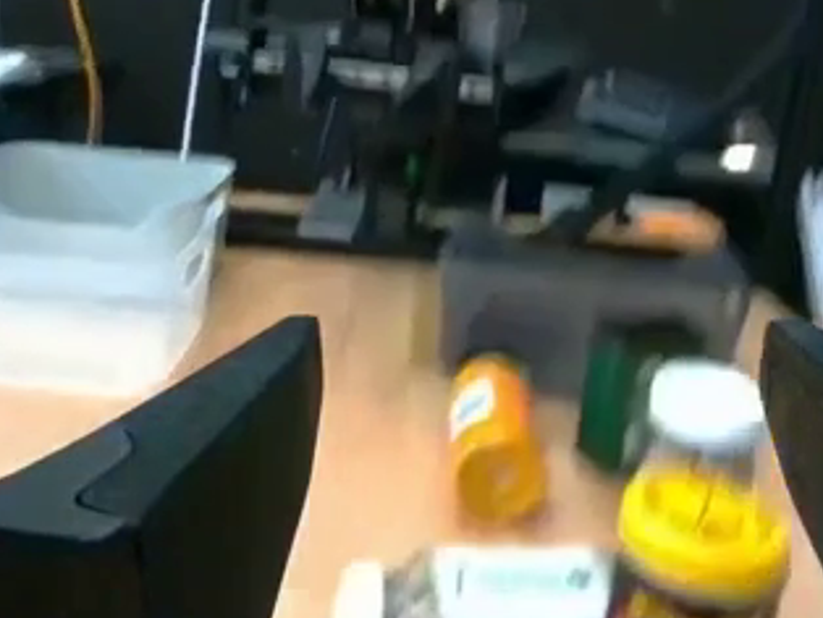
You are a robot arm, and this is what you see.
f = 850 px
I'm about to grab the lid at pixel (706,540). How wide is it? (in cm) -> roughly 4.7 cm
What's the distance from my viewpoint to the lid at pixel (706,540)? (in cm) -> The camera is 23.7 cm from the lid at pixel (706,540).
